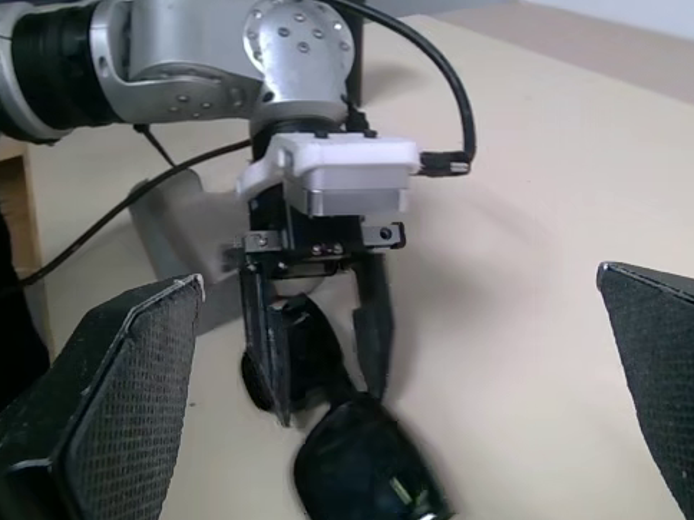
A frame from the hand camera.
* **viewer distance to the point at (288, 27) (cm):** 27.2
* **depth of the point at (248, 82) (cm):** 26.9
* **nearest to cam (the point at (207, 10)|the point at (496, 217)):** point at (207, 10)
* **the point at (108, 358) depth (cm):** 6.7
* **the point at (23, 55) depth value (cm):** 27.2
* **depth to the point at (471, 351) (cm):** 29.6
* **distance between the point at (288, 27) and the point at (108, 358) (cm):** 23.9
